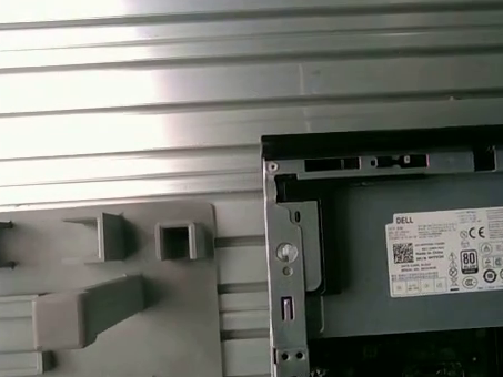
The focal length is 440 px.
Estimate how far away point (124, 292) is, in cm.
32.7
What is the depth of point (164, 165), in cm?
37.8
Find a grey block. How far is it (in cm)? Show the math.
Location: (68, 318)
Endpoints: (82, 289), (94, 340)
Apparent span = √((94 - 82)² + (340 - 289)²) = 52 px
Physical span ≈ 3.0 cm
Depth = focal length × physical span / apparent span = 440 × 3.0 / 52 = 25.4 cm
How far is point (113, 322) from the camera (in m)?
0.292
